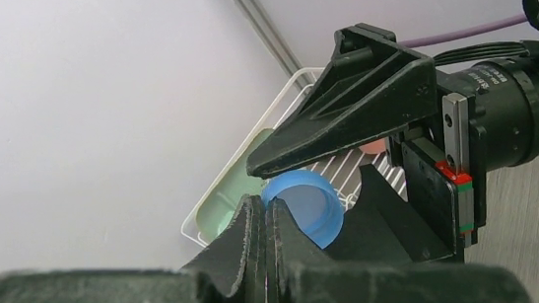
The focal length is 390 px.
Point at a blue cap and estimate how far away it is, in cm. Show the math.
Location: (310, 198)
Edge pixels: (276, 177), (341, 227)
Apparent size = sqrt((341 - 276)^2 + (227 - 177)^2) = 82 px
Actual size: about 3.3 cm
Distance = focal length * actual size / apparent size = 390 * 3.3 / 82 = 15.7 cm
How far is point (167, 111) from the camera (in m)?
0.69
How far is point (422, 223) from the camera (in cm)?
20.5
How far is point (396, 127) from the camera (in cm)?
15.2
